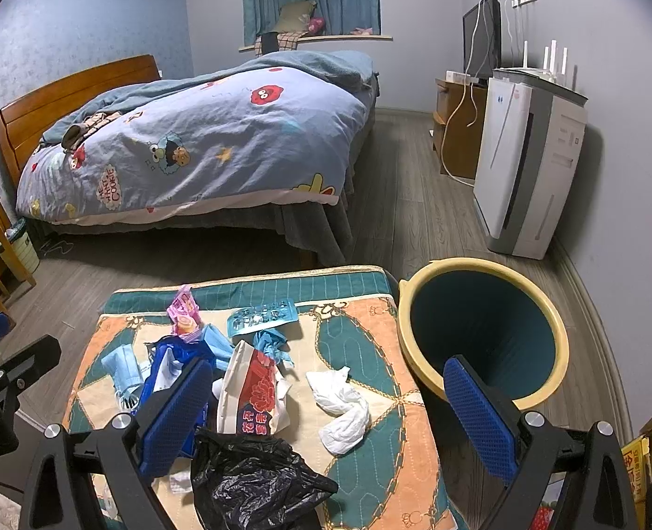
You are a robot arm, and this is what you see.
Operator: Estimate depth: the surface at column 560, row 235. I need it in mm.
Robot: That's 763 millimeters.
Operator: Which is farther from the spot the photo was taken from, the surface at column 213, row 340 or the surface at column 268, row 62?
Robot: The surface at column 268, row 62, it's more distant.
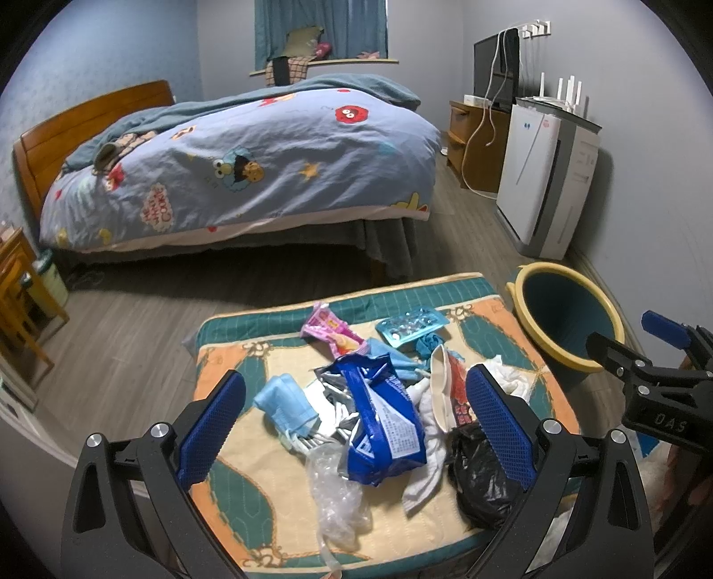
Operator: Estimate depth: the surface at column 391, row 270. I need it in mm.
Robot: That's 801 millimeters.
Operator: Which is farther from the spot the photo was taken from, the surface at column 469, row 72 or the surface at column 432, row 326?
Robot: The surface at column 469, row 72, it's more distant.
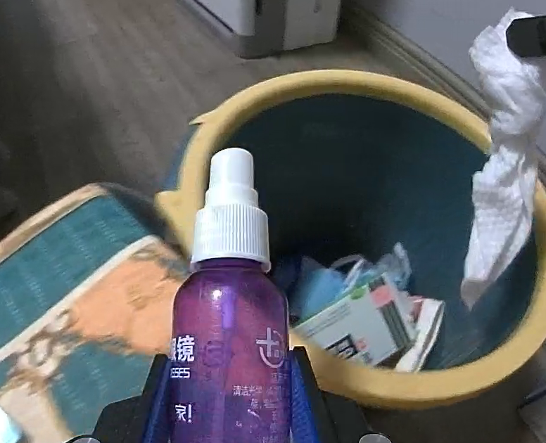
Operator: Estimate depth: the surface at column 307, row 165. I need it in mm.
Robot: That's 378 millimeters.
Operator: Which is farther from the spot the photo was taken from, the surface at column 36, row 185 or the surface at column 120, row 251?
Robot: The surface at column 36, row 185, it's more distant.
